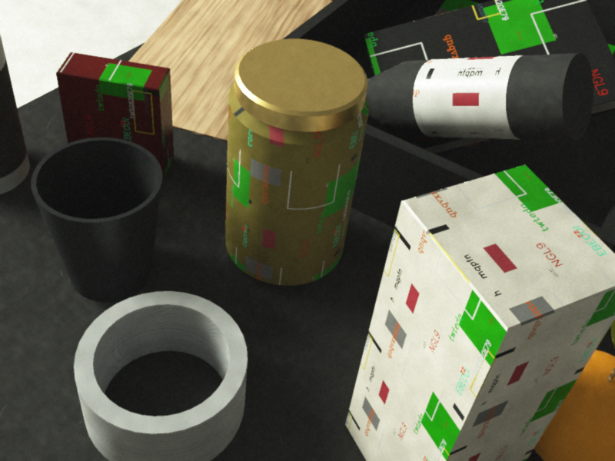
Which of the two, the jar at (293, 158) or the cup at (98, 192), is further from the camera?
Answer: the cup
Which of the two, the box at (118, 103) or the surface at (423, 330), is further from the camera?
Answer: the box at (118, 103)
Which of the two, the surface at (129, 140) or the surface at (204, 395), is further from the camera?
Answer: the surface at (129, 140)
Which of the two, the surface at (312, 21) or the surface at (4, 361), is further from the camera?
Answer: the surface at (312, 21)
the depth at the surface at (536, 105)?
Answer: 20.2 inches
What's the range from the camera to the surface at (417, 110)?
Answer: 22.5 inches
How far do you reckon the box at (118, 103) is from the cup at (98, 192)?
Answer: 3.1 inches
